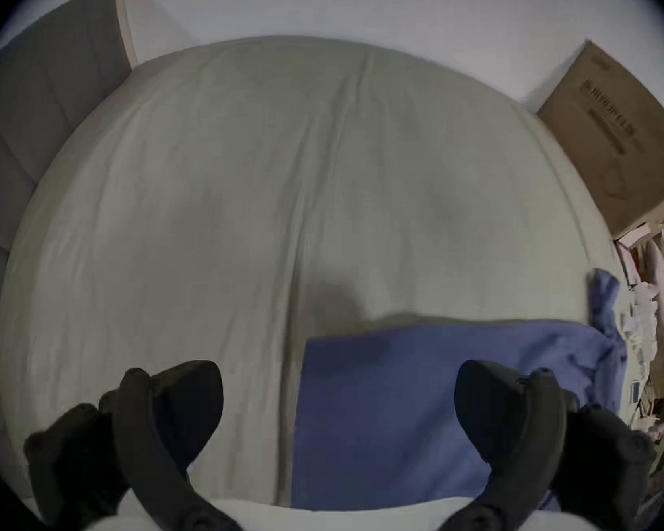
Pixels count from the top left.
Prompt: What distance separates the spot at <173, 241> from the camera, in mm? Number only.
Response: 162

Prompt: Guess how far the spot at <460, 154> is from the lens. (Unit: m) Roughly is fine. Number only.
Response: 0.26

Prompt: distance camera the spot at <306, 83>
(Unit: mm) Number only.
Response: 284

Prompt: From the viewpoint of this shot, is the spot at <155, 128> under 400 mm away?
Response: yes

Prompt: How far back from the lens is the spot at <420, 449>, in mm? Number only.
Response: 121

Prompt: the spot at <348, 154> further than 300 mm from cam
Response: no

